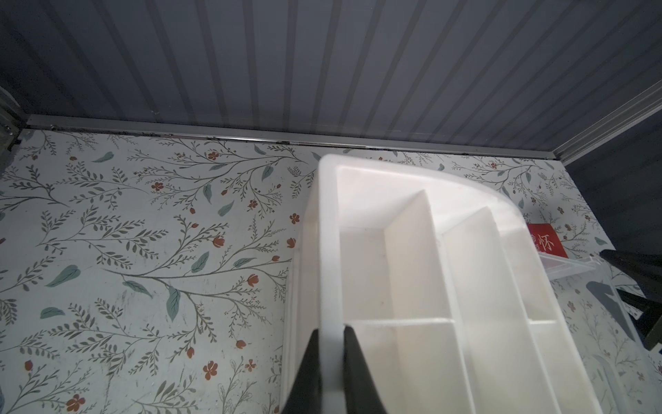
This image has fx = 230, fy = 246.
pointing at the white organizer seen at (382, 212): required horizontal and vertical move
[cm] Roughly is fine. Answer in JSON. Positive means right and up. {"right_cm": 4, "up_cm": 1}
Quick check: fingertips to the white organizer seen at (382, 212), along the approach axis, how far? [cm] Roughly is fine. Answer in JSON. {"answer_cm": 9}
